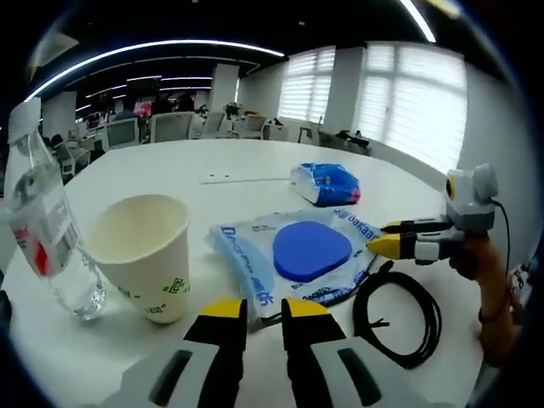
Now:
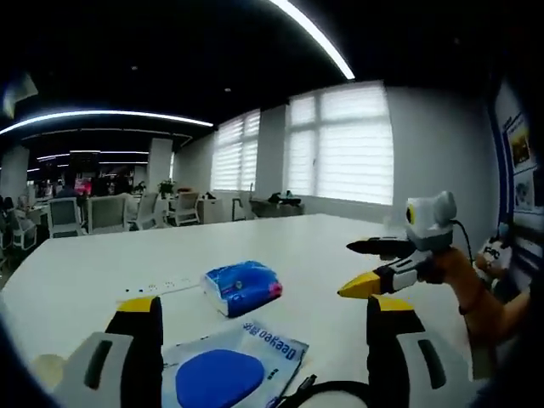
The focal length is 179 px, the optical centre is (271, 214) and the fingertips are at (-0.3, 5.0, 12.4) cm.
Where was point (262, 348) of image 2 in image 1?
[350, 230]
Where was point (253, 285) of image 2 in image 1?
[339, 184]
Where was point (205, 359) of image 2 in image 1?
[301, 227]
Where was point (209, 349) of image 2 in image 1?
[305, 220]
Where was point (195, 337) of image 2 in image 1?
[290, 210]
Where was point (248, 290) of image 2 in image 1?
[335, 187]
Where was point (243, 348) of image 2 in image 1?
[334, 226]
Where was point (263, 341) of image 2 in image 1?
[351, 224]
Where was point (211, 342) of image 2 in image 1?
[306, 215]
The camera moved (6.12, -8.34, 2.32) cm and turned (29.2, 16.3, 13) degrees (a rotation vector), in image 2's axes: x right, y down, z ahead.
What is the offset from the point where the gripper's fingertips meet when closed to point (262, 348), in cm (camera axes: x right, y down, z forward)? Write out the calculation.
In image 1: (350, 230)
Lens distortion: too large to triangulate
Depth by eye ~ 19.5 cm
Right of the camera ~ -1.2 cm
Down from the camera ~ 18.5 cm
From the fingertips = (right, down, depth) - fingertips = (-1.2, 18.5, 19.5) - (-0.3, 5.0, 12.4) = (-0.9, 13.5, 7.1) cm
If I closed now, would that point be between the fingertips? no
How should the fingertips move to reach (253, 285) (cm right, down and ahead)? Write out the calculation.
In image 1: (339, 184)
Lens distortion: too large to triangulate
Depth by eye ~ 33.8 cm
Right of the camera ~ -3.5 cm
Down from the camera ~ 14.2 cm
From the fingertips = (right, down, depth) - fingertips = (-3.5, 14.2, 33.8) - (-0.3, 5.0, 12.4) = (-3.2, 9.2, 21.4) cm
If I closed now, would that point be between the fingertips? no
